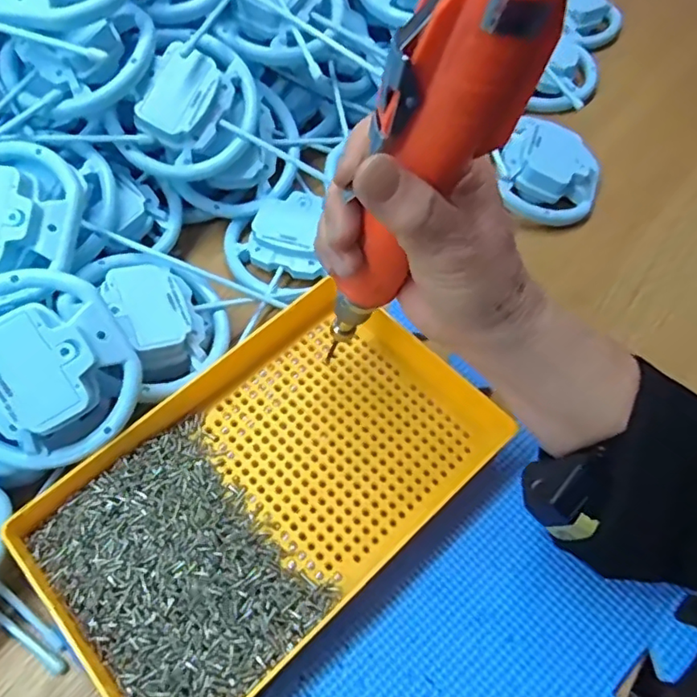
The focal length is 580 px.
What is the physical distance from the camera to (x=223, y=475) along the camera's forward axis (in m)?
0.329

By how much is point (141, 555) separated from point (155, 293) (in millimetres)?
151

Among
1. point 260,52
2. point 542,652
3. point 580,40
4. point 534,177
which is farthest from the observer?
point 580,40

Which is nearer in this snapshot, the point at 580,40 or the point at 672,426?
the point at 672,426

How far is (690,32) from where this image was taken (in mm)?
796

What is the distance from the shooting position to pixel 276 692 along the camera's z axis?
0.286m

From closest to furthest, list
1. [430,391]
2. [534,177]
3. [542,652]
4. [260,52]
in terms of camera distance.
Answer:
[542,652] → [430,391] → [260,52] → [534,177]

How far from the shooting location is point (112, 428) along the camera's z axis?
305 mm

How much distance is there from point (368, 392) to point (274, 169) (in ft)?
0.611

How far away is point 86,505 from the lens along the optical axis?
1.004 ft

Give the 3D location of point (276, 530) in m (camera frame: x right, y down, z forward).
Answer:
(-0.041, 0.101, 0.317)

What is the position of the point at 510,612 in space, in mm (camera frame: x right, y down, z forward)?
(85, 141, 318)

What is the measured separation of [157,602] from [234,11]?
1.297 ft

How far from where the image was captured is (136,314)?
333mm

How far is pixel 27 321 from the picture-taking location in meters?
0.277

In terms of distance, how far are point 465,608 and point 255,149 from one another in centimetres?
32.3

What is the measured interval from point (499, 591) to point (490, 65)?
0.852ft

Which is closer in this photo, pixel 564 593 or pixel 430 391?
pixel 564 593

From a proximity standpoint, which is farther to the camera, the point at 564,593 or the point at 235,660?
the point at 564,593

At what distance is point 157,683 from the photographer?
26.5 centimetres

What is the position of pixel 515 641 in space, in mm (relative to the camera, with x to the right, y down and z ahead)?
(85, 153, 311)

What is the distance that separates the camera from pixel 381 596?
312mm

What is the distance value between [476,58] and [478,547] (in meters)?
0.249
